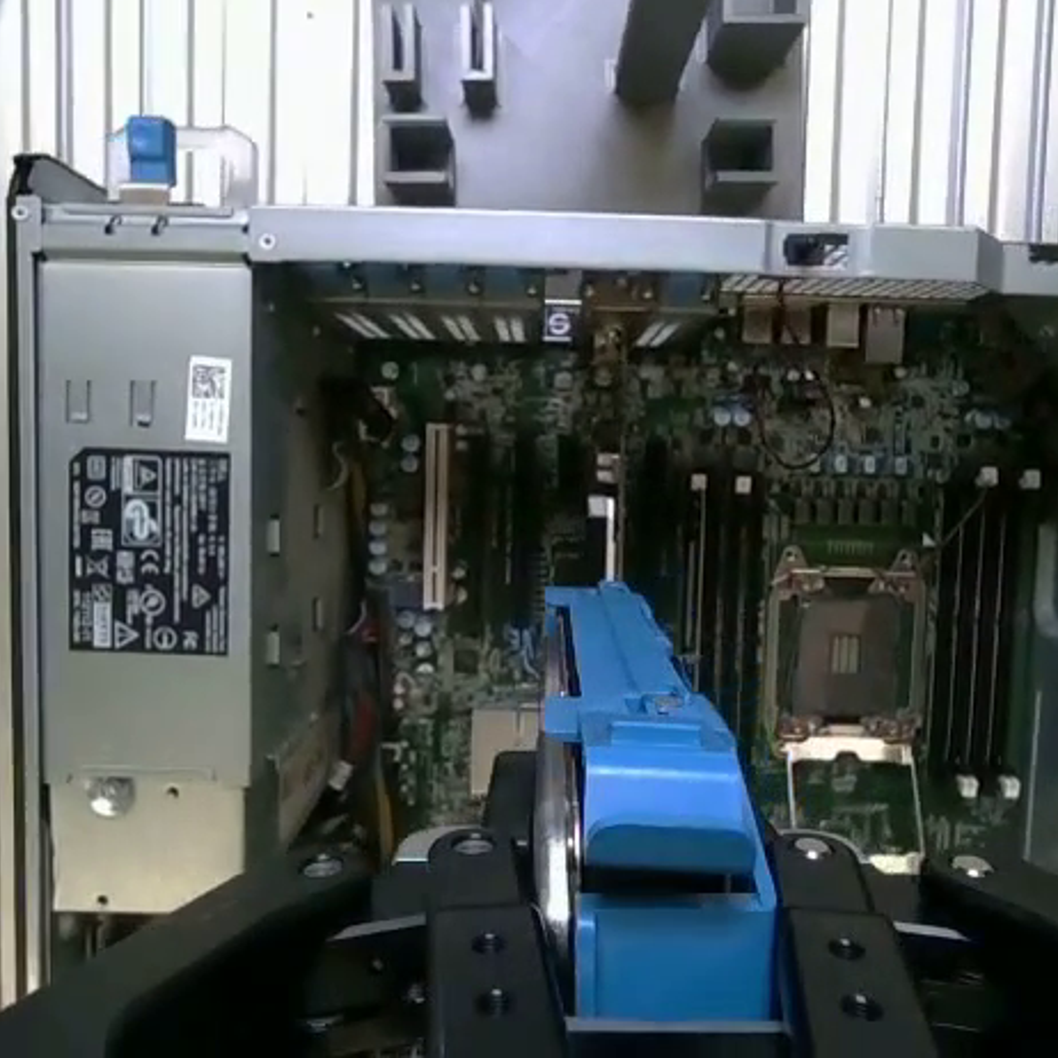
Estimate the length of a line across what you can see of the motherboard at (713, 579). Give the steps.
Physical size ≈ 30.8 cm
Opposite edges: (364, 562), (1014, 594)
Apparent size = sqrt((1014 - 364)^2 + (594 - 562)^2) = 651 px
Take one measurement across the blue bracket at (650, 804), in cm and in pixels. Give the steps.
Physical size ≈ 2.0 cm
Opposite edges: (581, 812), (747, 793)
Apparent size = sqrt((747 - 581)^2 + (812 - 793)^2) = 167 px
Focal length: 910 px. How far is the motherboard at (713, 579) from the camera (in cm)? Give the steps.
Distance = focal length * physical size / apparent size = 910 * 30.8 / 651 = 43.1 cm
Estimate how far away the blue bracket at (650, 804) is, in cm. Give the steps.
Distance = focal length * physical size / apparent size = 910 * 2.0 / 167 = 10.9 cm
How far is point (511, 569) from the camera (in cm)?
42.5
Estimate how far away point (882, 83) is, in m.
0.436
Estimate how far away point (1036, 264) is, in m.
0.290
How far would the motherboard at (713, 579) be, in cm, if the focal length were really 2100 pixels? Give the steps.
Distance = focal length * physical size / apparent size = 2100 * 30.8 / 651 = 99.4 cm
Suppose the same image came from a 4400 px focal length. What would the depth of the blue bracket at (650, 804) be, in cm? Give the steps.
Distance = focal length * physical size / apparent size = 4400 * 2.0 / 167 = 52.7 cm
